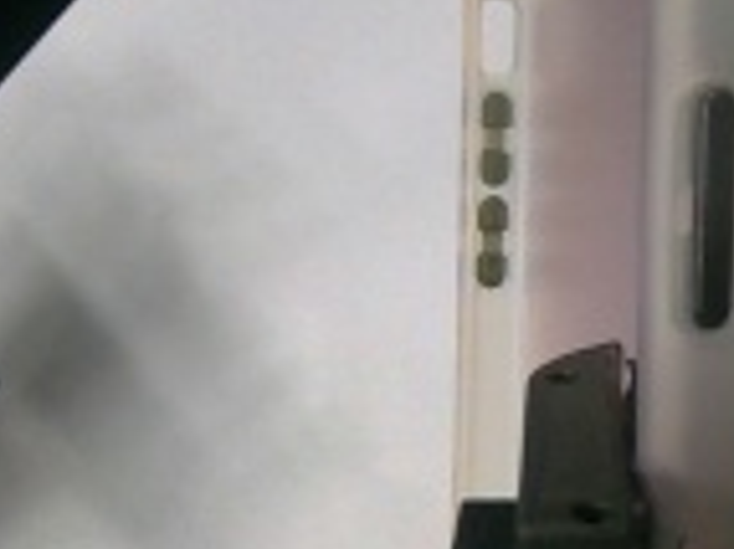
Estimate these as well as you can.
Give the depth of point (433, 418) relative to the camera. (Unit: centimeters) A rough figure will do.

~32 cm.

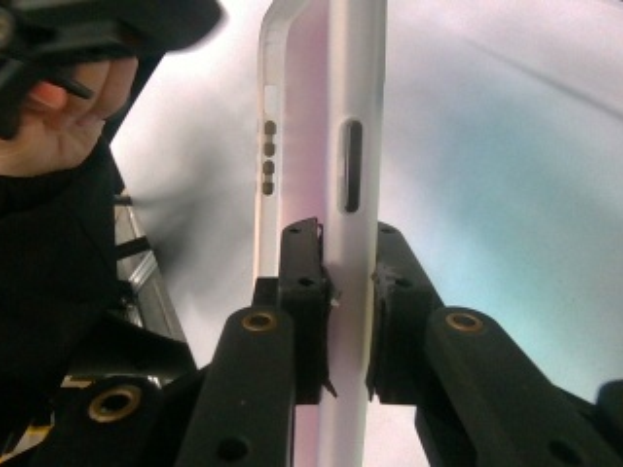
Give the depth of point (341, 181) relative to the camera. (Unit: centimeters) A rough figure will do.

~7 cm.

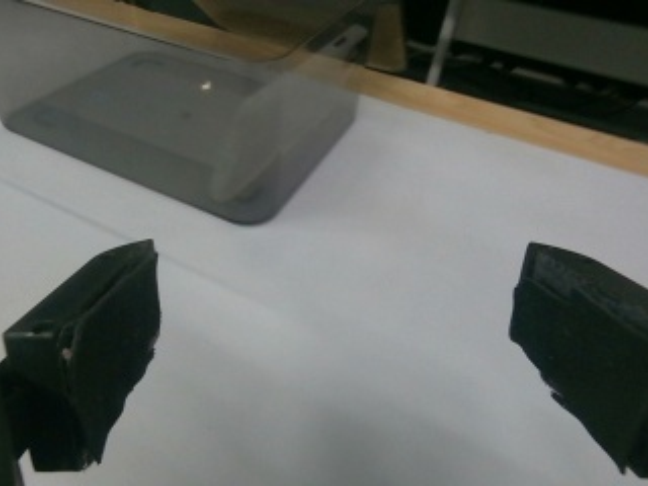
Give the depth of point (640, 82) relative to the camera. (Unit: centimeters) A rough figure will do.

~149 cm.

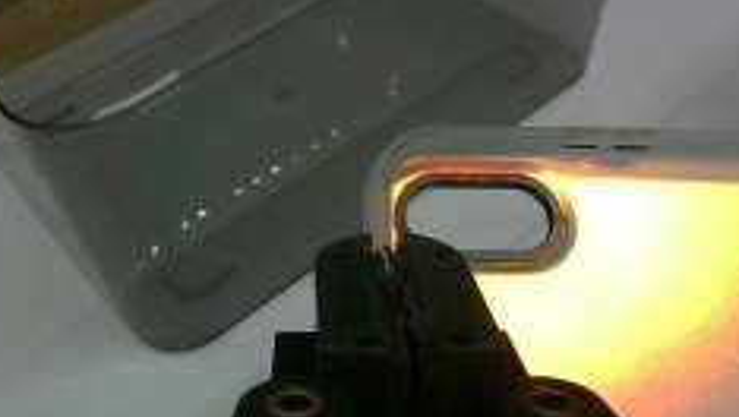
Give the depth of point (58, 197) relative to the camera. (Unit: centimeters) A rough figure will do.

~17 cm.

